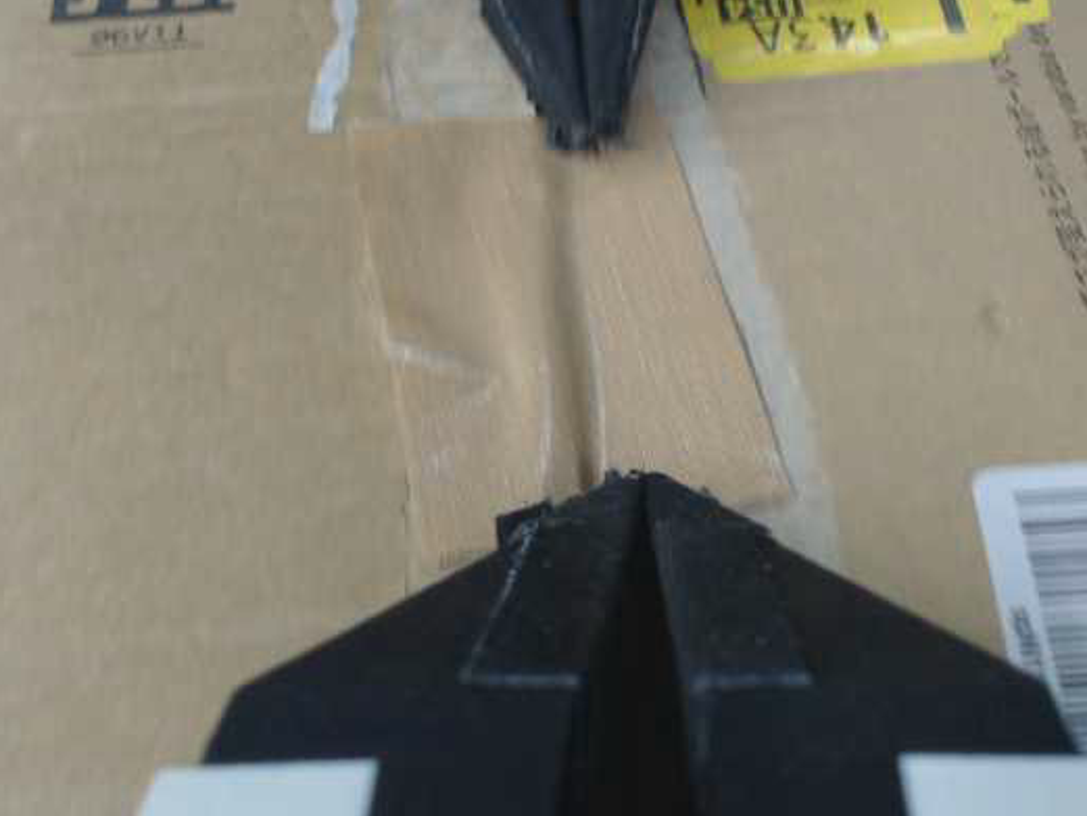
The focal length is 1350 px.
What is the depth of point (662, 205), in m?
0.201
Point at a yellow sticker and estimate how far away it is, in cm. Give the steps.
Pixel: (773, 13)
Endpoints: (687, 15), (1046, 15)
Span in pixels = 1046 - 687 = 359 px
Physical span ≈ 6.1 cm
Distance from the camera = focal length · physical span / span in pixels = 1350 · 6.1 / 359 = 22.9 cm
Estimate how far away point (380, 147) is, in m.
0.210
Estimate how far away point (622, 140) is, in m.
0.207
